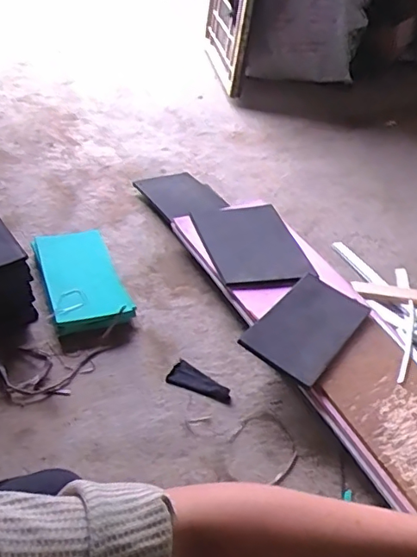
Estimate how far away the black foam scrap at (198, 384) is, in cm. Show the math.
Opposite edges: (166, 375), (231, 399)
Real size ≈ 13.0 cm
Size in pixels = √((231 − 166)² + (399 − 375)²) = 69 px
Focal length ≈ 540 px
Depth = focal length × real size / size in pixels = 540 × 13.0 / 69 = 101.7 cm
